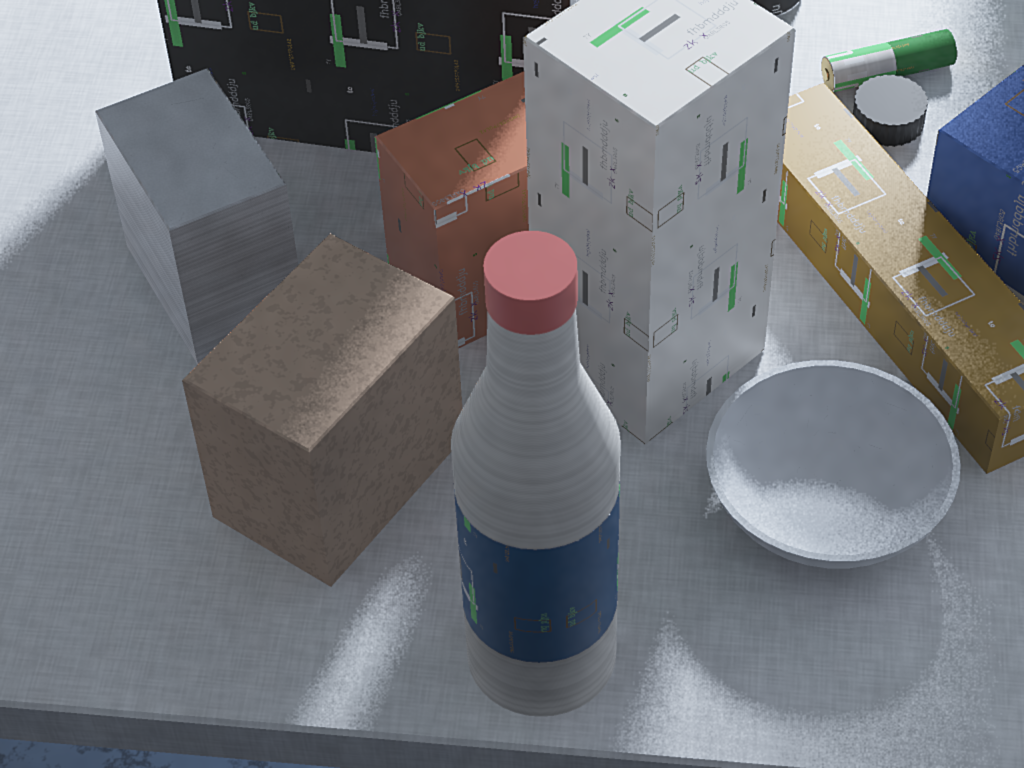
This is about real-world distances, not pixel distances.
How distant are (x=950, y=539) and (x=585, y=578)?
0.633 ft

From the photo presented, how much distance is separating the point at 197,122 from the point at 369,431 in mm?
176

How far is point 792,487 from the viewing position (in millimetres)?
924

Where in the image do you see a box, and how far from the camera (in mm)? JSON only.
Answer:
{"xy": [198, 205], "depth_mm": 919}

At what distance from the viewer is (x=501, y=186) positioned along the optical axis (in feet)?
3.019

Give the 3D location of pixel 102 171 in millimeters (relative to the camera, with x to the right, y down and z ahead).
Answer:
(-198, -103, 1059)

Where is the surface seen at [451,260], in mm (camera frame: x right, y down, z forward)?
(-26, -53, 936)

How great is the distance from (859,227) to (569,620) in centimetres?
25.9

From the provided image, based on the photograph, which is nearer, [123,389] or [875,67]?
[123,389]

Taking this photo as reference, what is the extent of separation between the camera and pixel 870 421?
93.5 centimetres

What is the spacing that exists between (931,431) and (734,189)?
0.138m

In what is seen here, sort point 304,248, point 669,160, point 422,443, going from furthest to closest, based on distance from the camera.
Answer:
point 304,248 > point 422,443 > point 669,160

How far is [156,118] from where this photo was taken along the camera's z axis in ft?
3.127

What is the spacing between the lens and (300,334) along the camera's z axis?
868mm

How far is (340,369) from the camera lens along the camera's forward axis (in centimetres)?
85.6

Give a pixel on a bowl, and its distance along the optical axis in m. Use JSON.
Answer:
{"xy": [832, 463], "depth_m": 0.932}

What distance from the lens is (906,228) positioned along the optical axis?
96.9 cm

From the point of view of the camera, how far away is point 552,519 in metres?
0.760

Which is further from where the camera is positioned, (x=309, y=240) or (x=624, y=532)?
(x=309, y=240)
